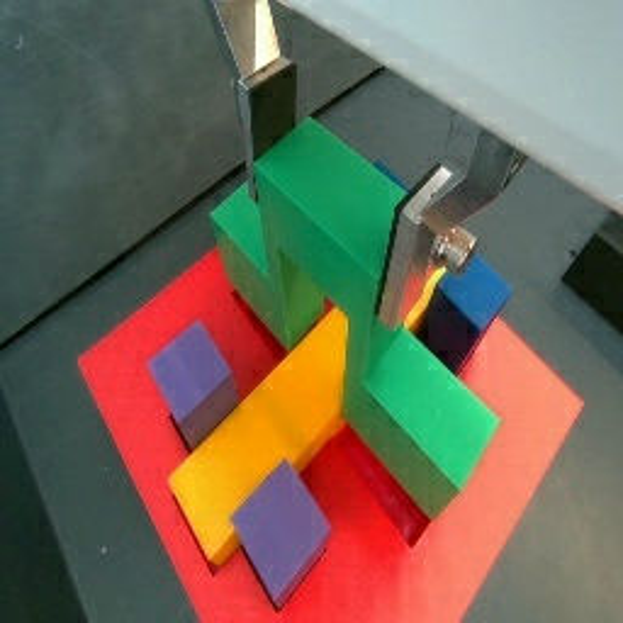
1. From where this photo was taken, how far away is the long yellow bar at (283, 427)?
about 19.9 centimeters
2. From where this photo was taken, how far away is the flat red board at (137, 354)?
about 24.5 centimeters
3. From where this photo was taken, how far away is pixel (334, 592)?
about 19.3 centimeters
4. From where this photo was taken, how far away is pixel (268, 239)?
about 17.8 centimeters
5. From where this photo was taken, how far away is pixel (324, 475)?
about 21.7 centimeters
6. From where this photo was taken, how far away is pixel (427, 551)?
about 20.1 centimeters
